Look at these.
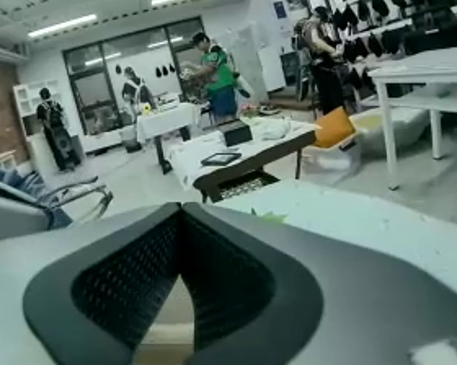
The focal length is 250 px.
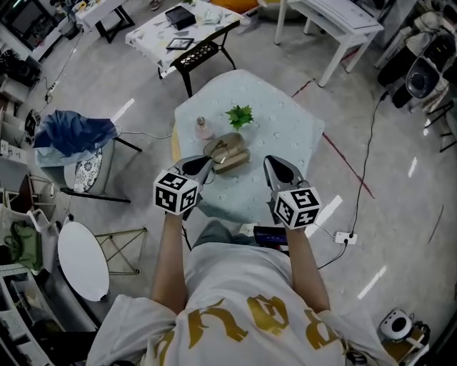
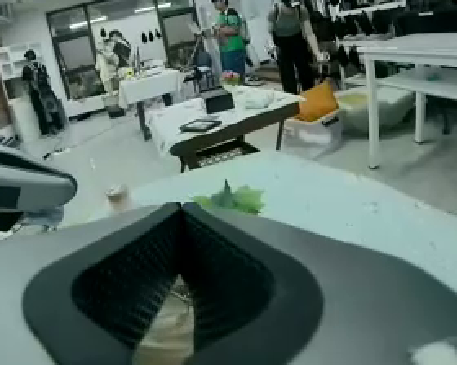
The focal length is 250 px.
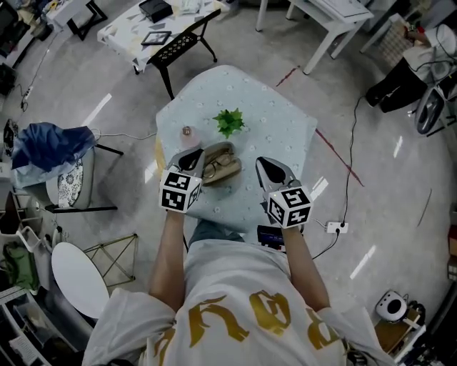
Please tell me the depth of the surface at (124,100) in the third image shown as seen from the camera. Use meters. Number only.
2.37
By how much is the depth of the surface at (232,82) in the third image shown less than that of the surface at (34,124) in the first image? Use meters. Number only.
2.70
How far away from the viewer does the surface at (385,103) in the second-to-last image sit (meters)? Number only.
1.72
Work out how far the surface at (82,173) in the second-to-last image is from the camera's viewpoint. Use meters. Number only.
2.35
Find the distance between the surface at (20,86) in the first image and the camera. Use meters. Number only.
3.59
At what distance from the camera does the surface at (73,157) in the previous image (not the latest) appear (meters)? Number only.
2.73
